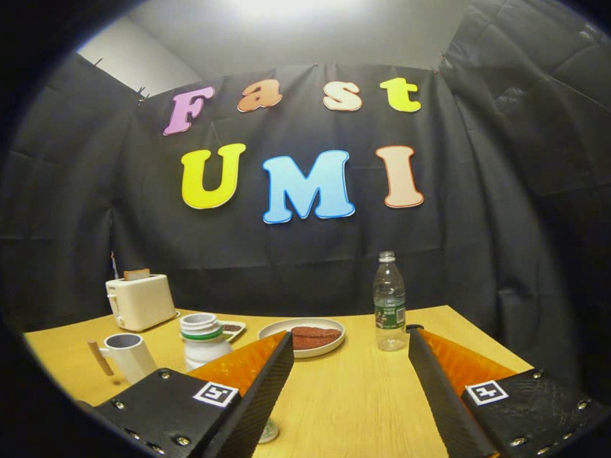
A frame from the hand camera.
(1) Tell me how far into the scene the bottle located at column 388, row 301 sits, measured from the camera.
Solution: 0.397 m.
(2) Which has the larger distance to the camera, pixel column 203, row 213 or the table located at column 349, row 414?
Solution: Pixel column 203, row 213.
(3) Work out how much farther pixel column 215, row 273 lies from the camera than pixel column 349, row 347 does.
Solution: 0.475 m.
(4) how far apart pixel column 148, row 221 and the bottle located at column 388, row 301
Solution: 1.098 m.
